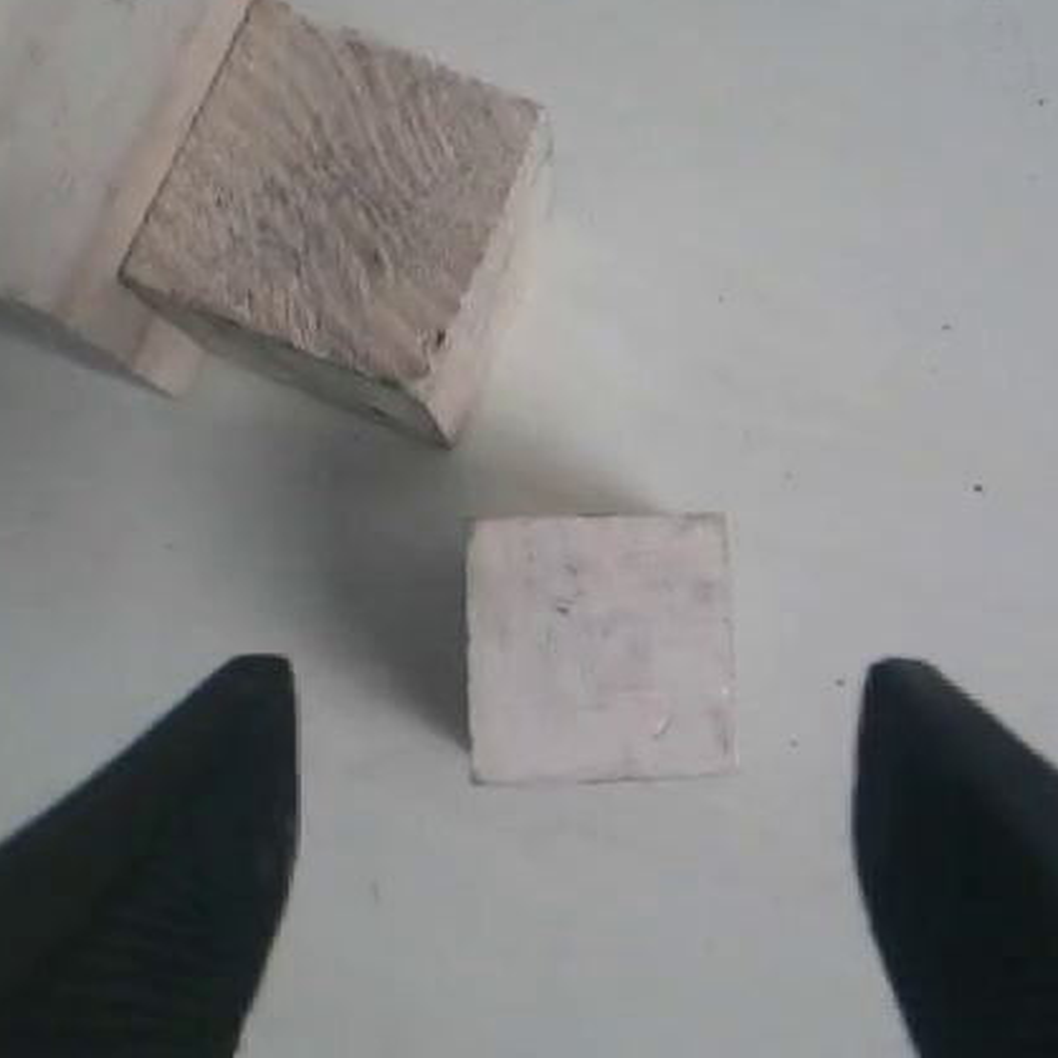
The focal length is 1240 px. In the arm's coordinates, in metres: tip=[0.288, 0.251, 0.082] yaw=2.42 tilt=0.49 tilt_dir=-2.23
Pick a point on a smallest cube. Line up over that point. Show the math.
Smallest cube: pixel (603, 639)
Spot straight below the gripper: (572, 679)
Gap right in the picture ≈ 0.005 m
Gap up in the picture ≈ 0.005 m
Picture right, in the arm's axes = (cos(yaw), sin(yaw)) = (cos(2.42), sin(2.42)) = (-0.751, 0.661)
Picture up, in the arm's axes = (-sin(yaw), cos(yaw)) = (-0.661, -0.751)
Move = gap right × picture right + gap up × picture up = 0.005 × (-0.751, 0.661) + 0.005 × (-0.661, -0.751) = (-0.007, 0.000) m
Goal = tip + move = (0.288, 0.251) + (-0.007, 0.000) = (0.281, 0.251) m
Distance to move = √((-0.007)² + 0.000²) = 0.007 m
Lined up to begin with (within 0.02 m)? 0.007 < 0.02, so yes
